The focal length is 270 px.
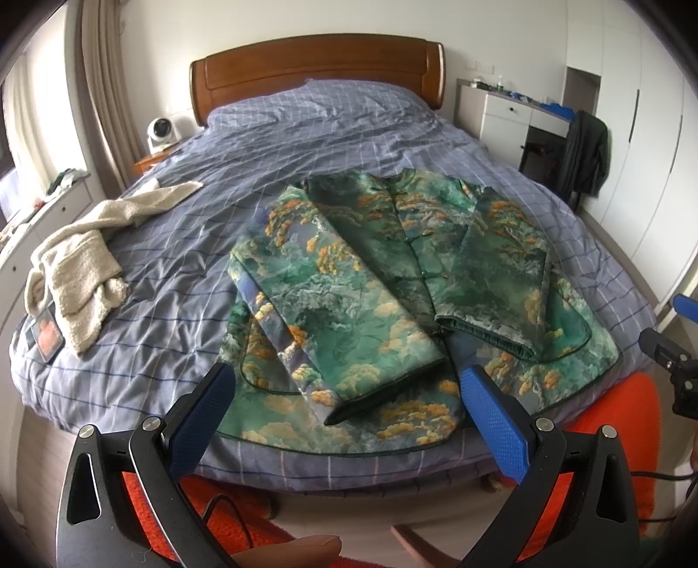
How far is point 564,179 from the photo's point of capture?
137.0 centimetres

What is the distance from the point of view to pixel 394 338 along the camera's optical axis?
28.2cm

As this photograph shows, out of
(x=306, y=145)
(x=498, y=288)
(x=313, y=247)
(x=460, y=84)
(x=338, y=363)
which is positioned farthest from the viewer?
(x=460, y=84)

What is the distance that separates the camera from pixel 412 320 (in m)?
0.302

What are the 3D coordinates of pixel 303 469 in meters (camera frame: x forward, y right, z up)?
(0.237, -0.046, -0.188)

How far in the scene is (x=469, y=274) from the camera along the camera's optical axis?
0.347 m

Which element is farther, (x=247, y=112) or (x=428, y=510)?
(x=247, y=112)

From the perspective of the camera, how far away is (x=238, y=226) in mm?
505

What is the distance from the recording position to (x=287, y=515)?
55.9 centimetres

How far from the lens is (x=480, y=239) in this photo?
409mm

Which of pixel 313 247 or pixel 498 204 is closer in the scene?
pixel 313 247

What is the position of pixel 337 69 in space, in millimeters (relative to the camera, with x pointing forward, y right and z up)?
(1353, -65, 1461)

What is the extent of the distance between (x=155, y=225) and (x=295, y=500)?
82.7cm

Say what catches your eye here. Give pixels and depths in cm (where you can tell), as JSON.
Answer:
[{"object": "green jacket", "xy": [375, 280], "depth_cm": 34.6}, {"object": "small white fan", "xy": [162, 131], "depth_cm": 142.8}, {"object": "white desk", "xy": [511, 118], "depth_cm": 133.7}, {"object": "bed", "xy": [183, 245], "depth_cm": 46.2}, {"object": "wooden headboard", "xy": [314, 70], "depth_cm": 134.6}, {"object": "cream fleece garment", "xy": [87, 258]}]

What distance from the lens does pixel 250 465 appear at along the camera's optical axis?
0.235 meters

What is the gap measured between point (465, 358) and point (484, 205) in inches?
13.67

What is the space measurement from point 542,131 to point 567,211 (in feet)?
5.217

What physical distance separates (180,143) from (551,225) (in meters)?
2.197
